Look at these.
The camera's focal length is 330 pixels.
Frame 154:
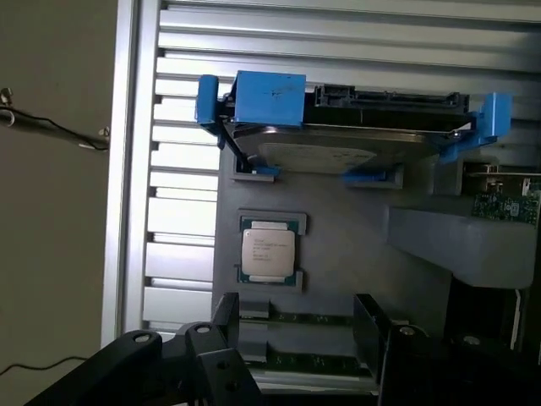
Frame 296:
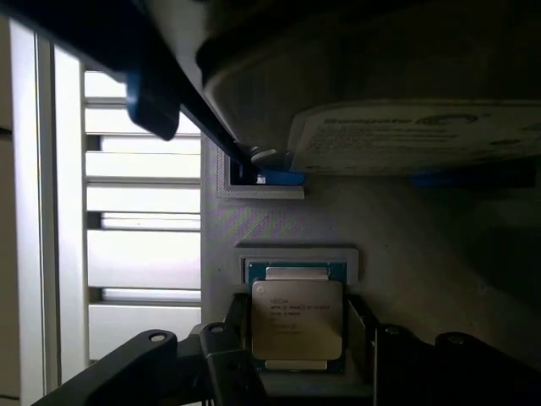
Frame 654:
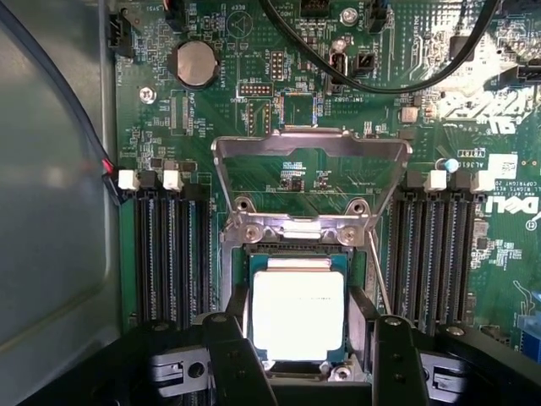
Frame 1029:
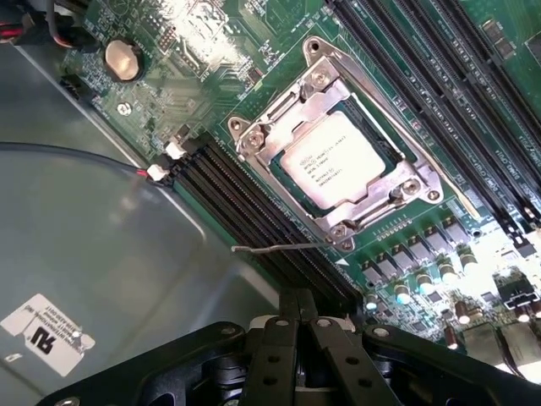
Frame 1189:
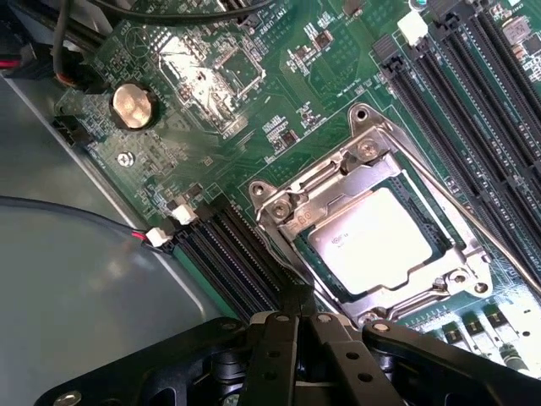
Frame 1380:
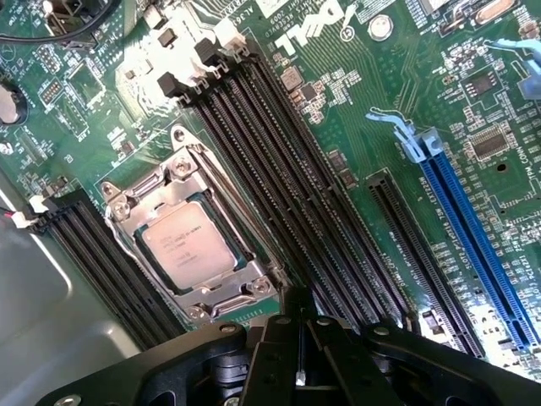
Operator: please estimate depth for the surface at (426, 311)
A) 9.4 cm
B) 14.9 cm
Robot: B)
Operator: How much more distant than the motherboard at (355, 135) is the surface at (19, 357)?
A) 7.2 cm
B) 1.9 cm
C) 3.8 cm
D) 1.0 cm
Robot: C)
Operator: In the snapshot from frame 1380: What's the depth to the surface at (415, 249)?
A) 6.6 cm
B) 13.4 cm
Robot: B)
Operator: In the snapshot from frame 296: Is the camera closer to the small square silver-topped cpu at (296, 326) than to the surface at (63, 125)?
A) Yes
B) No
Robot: A)
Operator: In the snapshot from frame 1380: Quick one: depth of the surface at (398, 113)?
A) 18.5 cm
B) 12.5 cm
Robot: B)
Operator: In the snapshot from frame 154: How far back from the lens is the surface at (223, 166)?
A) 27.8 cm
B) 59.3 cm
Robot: A)
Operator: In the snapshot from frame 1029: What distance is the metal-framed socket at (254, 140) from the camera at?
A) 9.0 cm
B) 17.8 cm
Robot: B)
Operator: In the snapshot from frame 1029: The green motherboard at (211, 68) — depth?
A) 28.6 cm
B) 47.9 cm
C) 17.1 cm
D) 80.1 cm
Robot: C)
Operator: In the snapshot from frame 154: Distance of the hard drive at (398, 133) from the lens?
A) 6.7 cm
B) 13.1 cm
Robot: B)
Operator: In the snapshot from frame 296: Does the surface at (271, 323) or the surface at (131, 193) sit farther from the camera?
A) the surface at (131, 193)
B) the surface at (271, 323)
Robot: A)
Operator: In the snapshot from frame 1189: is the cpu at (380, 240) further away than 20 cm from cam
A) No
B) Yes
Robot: A)
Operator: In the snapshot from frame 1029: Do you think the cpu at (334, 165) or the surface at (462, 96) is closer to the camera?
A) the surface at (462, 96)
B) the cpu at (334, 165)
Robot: A)
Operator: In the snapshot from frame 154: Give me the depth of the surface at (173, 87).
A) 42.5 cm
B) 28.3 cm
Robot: B)
